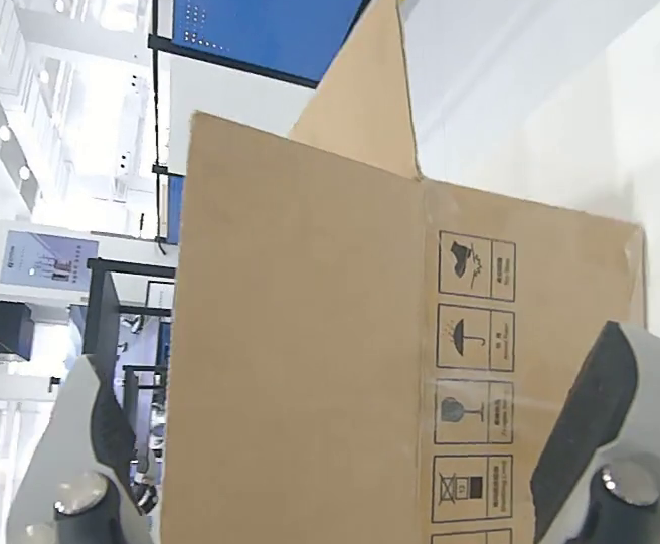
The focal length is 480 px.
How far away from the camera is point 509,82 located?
1572mm

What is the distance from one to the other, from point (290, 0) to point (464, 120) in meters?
1.383

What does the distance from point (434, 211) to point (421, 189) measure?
0.014 m

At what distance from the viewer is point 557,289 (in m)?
0.273

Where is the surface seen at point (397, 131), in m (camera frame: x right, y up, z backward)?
(0.038, 0.078, -0.283)

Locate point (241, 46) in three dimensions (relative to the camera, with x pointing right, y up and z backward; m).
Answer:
(-0.528, 1.297, -2.961)

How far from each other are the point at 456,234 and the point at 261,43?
9.872 feet

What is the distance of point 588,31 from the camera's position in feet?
4.089

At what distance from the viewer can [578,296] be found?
0.900 feet

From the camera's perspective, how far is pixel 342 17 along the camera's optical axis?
2738 millimetres

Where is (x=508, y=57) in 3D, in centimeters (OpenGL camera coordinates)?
(58.3, 69.6, -159.4)

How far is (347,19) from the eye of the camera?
9.020 feet

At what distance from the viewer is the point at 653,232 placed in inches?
11.43

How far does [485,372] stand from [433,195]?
10.2 centimetres

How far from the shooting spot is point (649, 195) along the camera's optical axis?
0.296 meters

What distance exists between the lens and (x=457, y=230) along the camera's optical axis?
10.48 inches
